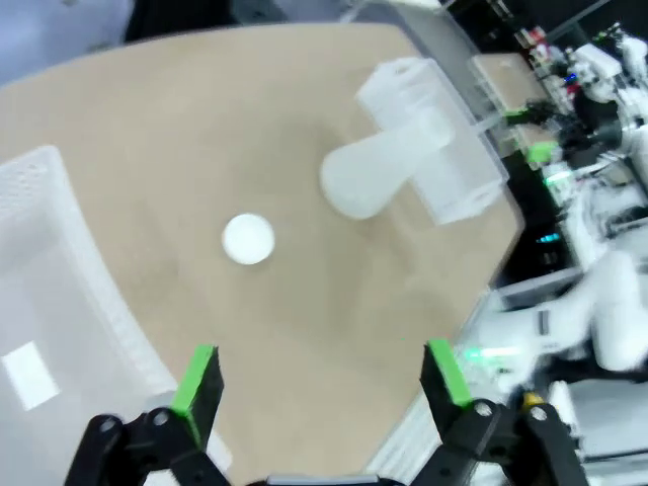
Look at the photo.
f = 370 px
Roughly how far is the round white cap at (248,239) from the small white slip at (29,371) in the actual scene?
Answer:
25.6 cm.
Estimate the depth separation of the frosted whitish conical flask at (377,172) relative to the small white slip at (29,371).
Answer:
20.0 cm.
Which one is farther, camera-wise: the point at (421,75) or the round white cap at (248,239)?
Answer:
The point at (421,75).
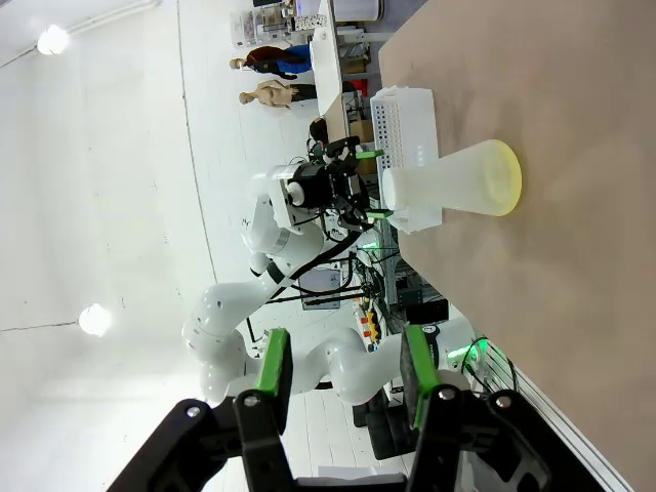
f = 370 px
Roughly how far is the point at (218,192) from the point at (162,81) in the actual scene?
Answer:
156.5 cm.
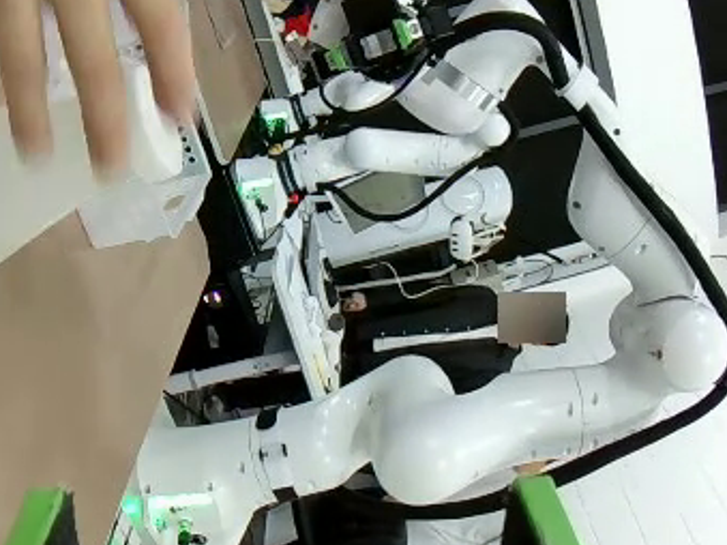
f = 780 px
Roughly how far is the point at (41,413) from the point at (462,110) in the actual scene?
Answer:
57.8 cm.
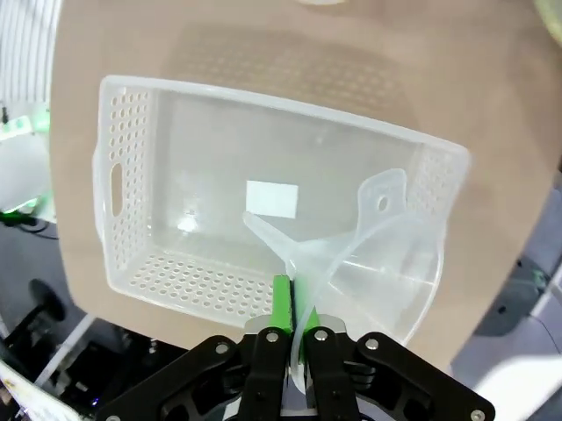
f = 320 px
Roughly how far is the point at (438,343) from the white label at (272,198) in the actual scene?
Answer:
30.3 cm.
